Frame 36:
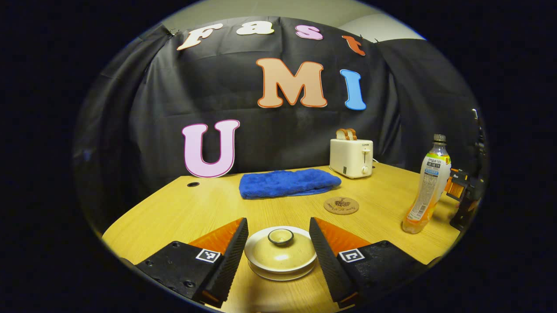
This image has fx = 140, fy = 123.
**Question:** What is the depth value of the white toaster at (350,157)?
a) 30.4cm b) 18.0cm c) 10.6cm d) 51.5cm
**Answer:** d)

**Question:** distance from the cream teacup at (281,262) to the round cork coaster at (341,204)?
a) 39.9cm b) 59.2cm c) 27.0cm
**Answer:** c)

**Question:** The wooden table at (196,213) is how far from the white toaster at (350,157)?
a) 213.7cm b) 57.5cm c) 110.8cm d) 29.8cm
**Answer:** b)

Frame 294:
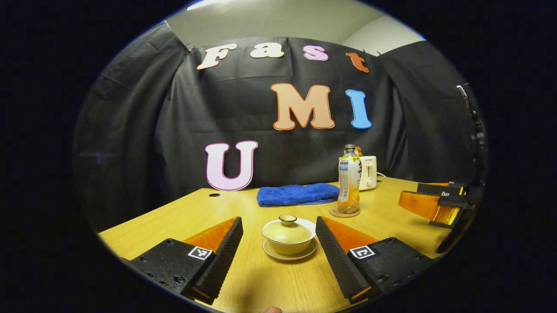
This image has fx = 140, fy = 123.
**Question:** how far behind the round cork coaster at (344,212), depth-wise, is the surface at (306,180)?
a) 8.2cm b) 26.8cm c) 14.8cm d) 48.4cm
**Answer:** d)

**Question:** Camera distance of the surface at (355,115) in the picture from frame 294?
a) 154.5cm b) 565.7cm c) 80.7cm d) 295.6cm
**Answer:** c)

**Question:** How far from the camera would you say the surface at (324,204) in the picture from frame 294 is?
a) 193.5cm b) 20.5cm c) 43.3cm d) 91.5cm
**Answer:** c)

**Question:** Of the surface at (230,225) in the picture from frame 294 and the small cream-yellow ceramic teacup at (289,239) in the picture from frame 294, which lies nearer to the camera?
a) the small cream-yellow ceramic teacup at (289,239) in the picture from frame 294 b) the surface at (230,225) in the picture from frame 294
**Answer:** b)

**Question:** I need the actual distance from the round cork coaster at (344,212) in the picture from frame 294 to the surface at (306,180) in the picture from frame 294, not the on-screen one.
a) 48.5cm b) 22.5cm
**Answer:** a)

